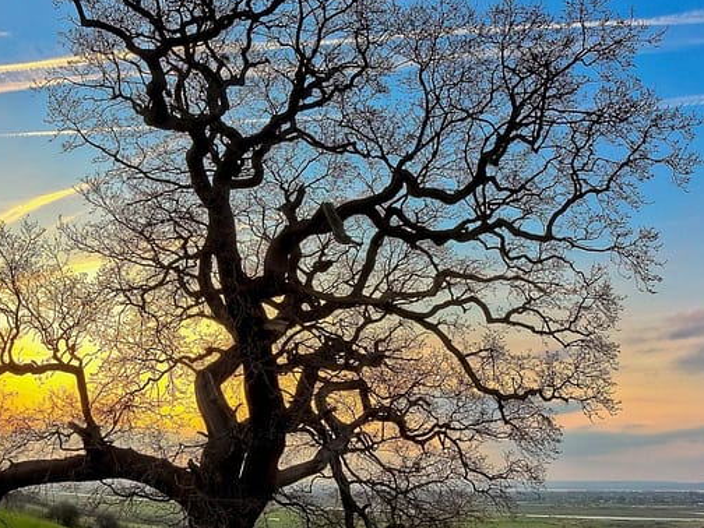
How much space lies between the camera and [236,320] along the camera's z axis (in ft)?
52.4

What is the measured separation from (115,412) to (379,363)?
5.11 metres

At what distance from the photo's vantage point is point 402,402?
611 inches

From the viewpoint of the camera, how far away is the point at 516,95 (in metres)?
15.6

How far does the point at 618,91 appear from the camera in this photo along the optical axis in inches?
606

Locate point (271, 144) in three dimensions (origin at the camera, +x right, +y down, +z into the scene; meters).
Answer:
(-1.65, -2.45, 16.55)

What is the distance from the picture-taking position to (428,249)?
1712cm

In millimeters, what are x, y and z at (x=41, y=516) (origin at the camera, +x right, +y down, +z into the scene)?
(-27286, 22159, 69904)

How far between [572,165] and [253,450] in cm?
880

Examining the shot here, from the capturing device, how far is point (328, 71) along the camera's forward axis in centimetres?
1606

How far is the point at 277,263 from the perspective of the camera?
16.5 m

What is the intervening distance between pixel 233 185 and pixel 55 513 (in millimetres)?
61226

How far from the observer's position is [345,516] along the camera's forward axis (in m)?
16.2

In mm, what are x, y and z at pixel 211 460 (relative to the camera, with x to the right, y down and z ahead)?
(-2868, 4016, 16257)

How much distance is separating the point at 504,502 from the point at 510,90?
315 inches

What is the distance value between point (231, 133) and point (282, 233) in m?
2.25

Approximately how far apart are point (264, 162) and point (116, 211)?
327 cm

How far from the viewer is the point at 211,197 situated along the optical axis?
635 inches
